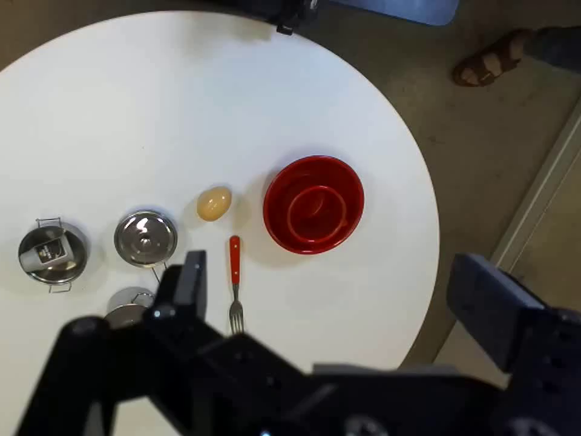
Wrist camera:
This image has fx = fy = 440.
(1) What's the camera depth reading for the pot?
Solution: ~693 mm
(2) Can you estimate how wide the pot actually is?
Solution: ~100 mm
